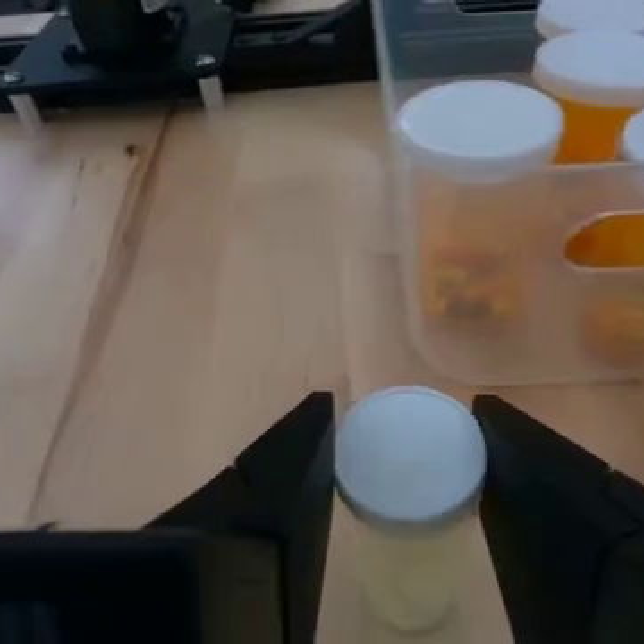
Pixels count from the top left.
Query: Give the depth of the white-capped bottle @ (408, 480) relative to the camera. Answer in cm. Round it. Answer in JSON.
Result: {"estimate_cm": 10}
